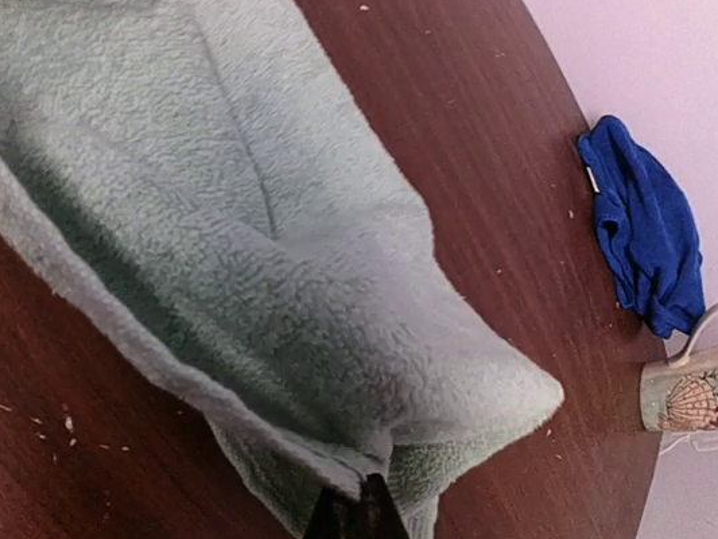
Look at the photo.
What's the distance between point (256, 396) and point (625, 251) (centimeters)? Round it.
Approximately 39 centimeters.
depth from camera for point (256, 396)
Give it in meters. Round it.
It's about 0.12 meters away.
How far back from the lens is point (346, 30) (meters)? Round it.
Point (346, 30) sits about 0.20 meters away.
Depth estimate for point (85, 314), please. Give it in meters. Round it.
0.11 meters.
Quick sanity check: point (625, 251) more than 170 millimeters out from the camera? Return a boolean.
True
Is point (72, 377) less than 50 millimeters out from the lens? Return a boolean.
False
